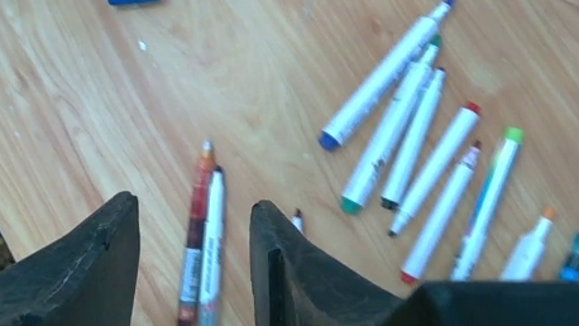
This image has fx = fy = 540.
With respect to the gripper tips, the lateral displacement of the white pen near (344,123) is 0.078 m right.
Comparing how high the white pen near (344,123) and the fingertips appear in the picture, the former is higher.
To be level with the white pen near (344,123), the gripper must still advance 0.122 m.
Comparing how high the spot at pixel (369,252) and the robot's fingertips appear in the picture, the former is lower.
